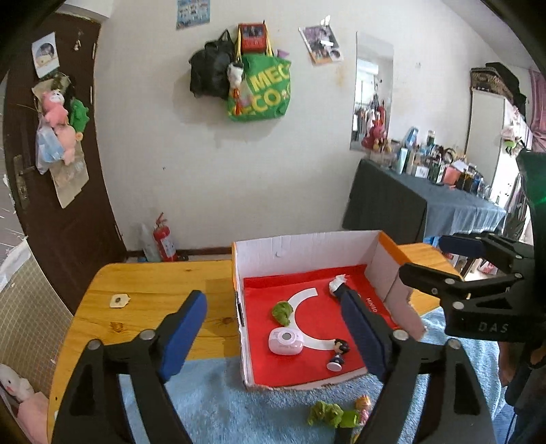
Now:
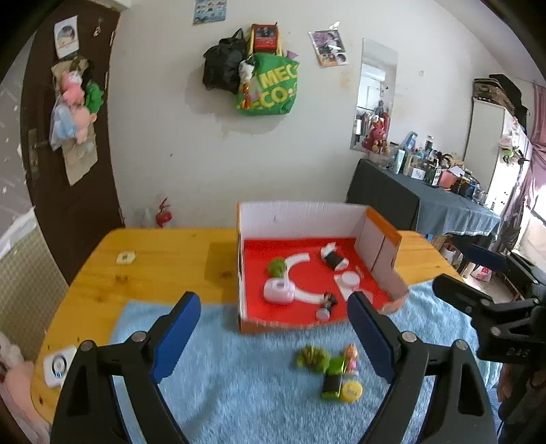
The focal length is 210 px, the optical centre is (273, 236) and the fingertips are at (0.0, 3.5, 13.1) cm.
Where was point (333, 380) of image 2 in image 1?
[344, 433]
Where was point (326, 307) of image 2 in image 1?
[337, 357]
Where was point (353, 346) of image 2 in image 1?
[366, 395]
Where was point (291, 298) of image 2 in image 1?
[299, 349]
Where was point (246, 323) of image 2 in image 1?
[252, 387]
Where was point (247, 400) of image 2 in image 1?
out of view
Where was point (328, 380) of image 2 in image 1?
[339, 434]
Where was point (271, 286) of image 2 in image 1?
[277, 338]
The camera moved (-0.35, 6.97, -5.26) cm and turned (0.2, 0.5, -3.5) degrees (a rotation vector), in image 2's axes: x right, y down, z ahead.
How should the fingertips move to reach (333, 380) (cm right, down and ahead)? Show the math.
Same point in image 1: (344, 433)
Lens distortion: too large to triangulate
Depth ≈ 21.4 cm
Right of the camera ≈ 7.7 cm
Down from the camera ≈ 18.5 cm
From the fingertips = (right, down, depth) − fingertips = (7.7, 18.5, 21.4) − (0.0, 3.5, 13.1) = (7.7, 15.0, 8.3) cm
Between the fingers? no
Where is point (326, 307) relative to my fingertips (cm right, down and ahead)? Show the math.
Same point in image 1: (337, 357)
Lens distortion: too large to triangulate
Depth ≈ 30.6 cm
Right of the camera ≈ 8.2 cm
Down from the camera ≈ 11.1 cm
From the fingertips = (right, down, depth) − fingertips = (8.2, 11.1, 30.6) − (0.0, 3.5, 13.1) = (8.2, 7.6, 17.5) cm
Between the fingers? no
